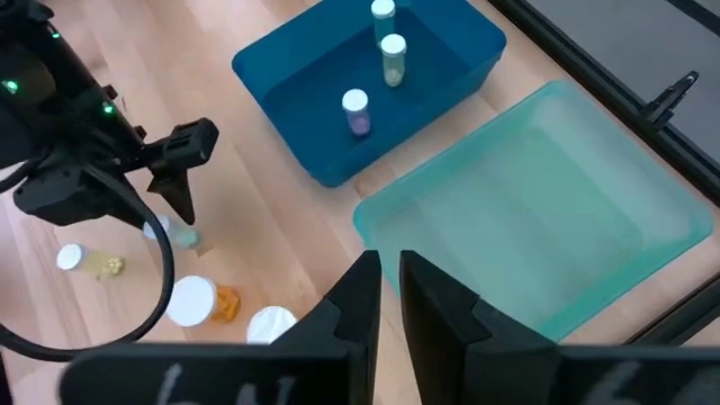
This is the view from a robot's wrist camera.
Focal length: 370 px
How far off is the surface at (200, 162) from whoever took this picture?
The distance from the camera to the surface at (200, 162) is 30.8 centimeters.

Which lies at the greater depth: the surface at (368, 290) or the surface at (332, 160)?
In this photo, of the surface at (368, 290) and the surface at (332, 160), the more distant one is the surface at (332, 160).

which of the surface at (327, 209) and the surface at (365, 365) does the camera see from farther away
Comparing the surface at (327, 209) with the surface at (365, 365), the object at greater depth is the surface at (327, 209).

